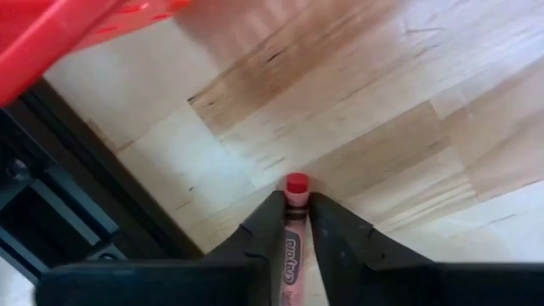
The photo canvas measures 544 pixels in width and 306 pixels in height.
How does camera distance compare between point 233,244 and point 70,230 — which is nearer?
point 233,244

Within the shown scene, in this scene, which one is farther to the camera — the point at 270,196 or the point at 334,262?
the point at 270,196

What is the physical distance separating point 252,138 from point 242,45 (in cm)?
3.2

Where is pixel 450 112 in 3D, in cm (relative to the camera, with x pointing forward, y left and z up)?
(8.4, -5.4, 1.3)

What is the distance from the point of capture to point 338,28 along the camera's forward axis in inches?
3.17

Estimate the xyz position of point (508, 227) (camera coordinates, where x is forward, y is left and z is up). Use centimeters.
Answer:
(9.6, -8.3, -2.5)

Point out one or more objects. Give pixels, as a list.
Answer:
- red crayon (291, 247)

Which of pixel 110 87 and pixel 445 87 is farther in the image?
pixel 110 87

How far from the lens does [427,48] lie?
0.078 metres

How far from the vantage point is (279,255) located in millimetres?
69

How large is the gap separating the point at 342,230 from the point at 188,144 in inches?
2.60

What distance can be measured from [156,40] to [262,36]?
0.119ft

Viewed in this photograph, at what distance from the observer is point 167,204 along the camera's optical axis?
0.121 meters

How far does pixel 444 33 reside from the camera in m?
0.076

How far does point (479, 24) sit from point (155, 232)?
134mm

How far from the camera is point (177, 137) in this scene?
0.347 ft

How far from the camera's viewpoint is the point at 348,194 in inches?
4.04

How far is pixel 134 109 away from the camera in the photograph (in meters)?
0.104
